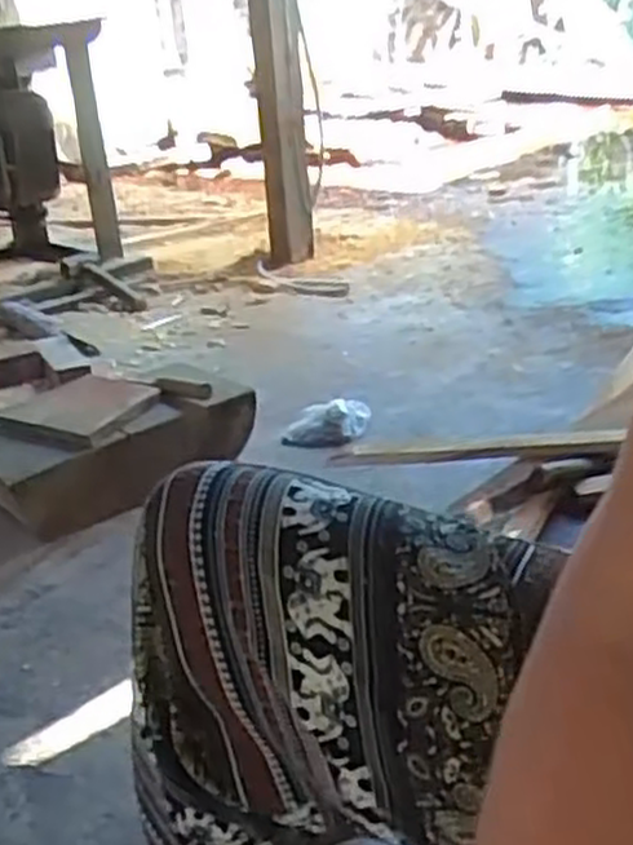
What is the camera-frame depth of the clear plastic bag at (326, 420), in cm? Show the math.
Edges: (288, 426), (370, 420)
Real size across the line of sight ~ 14.4 cm
Size in pixels = sqrt((370 - 288)**2 + (426 - 420)**2) = 82 px
Focal length ~ 960 px
Distance from the camera = focal length * real size / size in pixels = 960 * 14.4 / 82 = 168.6 cm
